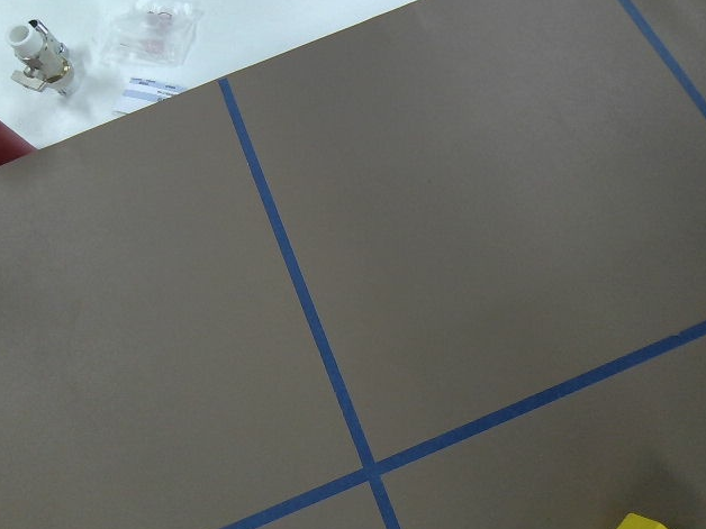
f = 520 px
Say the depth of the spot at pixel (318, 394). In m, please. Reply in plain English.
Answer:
In this image, the depth of the spot at pixel (318, 394) is roughly 0.434 m.
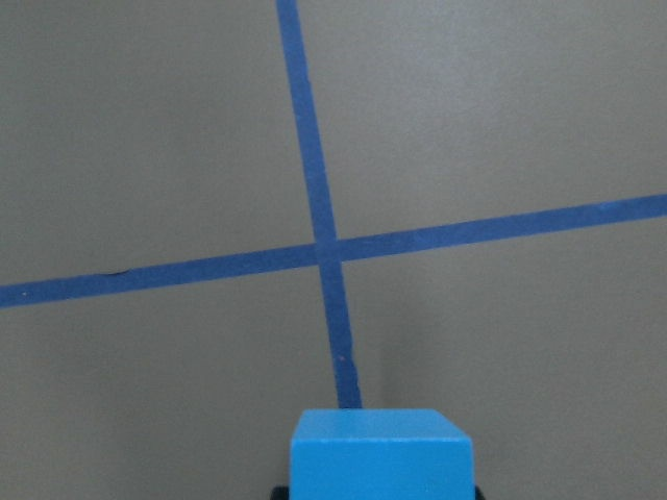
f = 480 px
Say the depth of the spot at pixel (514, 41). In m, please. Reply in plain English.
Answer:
In this image, the depth of the spot at pixel (514, 41) is roughly 0.215 m.
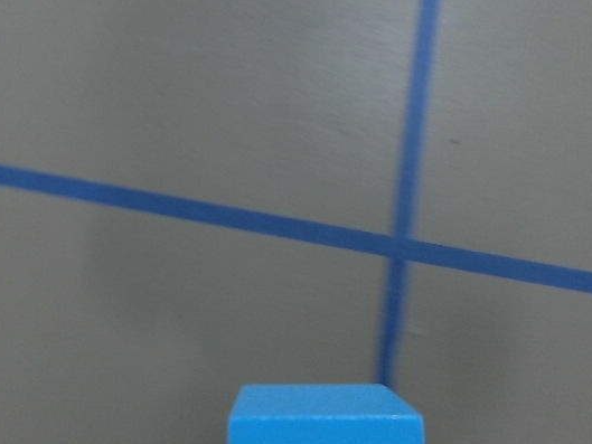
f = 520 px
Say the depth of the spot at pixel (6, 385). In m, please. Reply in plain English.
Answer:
In this image, the depth of the spot at pixel (6, 385) is roughly 0.250 m.
